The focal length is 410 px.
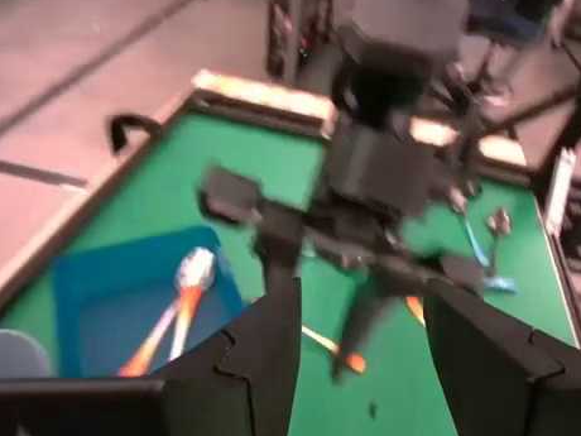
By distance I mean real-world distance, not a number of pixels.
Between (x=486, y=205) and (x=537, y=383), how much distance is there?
746 mm

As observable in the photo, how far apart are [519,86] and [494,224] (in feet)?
9.06

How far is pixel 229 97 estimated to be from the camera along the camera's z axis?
882 mm

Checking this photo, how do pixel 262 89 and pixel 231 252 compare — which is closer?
pixel 231 252

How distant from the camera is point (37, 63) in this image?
8.151ft

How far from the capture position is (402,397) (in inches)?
17.69

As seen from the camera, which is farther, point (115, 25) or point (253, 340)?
point (115, 25)

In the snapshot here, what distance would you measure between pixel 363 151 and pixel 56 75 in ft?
8.87

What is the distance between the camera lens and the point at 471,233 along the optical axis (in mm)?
666

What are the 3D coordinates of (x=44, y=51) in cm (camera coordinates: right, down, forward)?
(-146.6, -100.0, 259.1)

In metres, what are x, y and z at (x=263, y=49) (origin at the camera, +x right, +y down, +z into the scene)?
(-0.187, -1.197, 2.959)

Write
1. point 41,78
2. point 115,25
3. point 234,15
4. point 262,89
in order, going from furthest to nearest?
point 234,15 → point 115,25 → point 41,78 → point 262,89

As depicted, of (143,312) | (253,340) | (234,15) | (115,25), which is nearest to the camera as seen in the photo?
(253,340)

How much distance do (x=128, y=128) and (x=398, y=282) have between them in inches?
26.75

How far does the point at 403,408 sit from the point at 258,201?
13.33 inches

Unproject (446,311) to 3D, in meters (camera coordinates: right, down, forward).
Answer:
(0.034, 0.021, 0.087)

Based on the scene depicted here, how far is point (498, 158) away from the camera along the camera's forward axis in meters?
0.82

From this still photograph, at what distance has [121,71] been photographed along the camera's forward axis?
2.53 meters

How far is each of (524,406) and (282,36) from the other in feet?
9.03

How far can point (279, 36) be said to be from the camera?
100.80 inches

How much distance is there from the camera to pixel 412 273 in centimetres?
22.1

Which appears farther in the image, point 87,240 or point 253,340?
point 87,240

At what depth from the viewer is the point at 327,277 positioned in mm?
572
